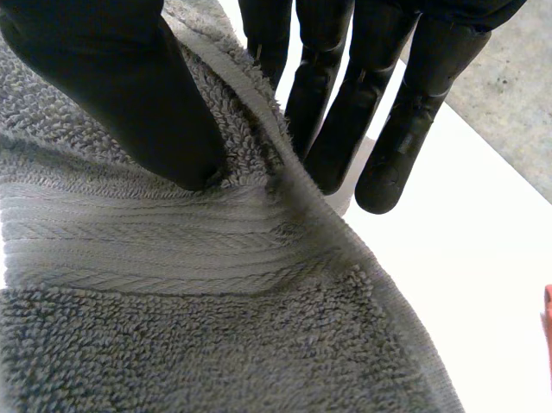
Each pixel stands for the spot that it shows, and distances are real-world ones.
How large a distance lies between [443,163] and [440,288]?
199 millimetres

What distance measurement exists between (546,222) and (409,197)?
0.298 m

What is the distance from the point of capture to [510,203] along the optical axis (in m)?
0.429

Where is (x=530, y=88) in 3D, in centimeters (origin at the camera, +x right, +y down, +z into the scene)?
(38.1, -17.7, 50.6)

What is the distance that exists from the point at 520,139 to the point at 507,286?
0.351 metres

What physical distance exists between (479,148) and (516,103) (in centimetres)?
9.5

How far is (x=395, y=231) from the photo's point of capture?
0.256 meters

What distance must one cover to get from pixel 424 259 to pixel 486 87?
43.3cm

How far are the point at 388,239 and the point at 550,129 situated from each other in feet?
1.450

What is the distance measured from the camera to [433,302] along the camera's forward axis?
0.749ft

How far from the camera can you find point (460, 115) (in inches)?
22.64

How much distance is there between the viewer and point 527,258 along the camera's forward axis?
0.349m

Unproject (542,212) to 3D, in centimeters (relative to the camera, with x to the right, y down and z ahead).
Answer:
(37.4, 0.8, 47.8)

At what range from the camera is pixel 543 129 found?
0.511 meters

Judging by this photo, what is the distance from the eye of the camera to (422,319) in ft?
0.700

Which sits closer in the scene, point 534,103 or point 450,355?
point 450,355

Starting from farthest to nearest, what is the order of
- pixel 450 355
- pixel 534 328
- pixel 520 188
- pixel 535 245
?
pixel 520 188, pixel 535 245, pixel 534 328, pixel 450 355

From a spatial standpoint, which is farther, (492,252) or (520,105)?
(520,105)

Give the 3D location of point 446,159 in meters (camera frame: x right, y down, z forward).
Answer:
(0.203, -0.056, 0.405)

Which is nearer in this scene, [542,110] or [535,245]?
[535,245]

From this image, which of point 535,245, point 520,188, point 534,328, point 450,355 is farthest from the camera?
point 520,188

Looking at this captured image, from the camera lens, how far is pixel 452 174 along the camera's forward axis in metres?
0.385

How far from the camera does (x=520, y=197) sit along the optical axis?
18.51 inches
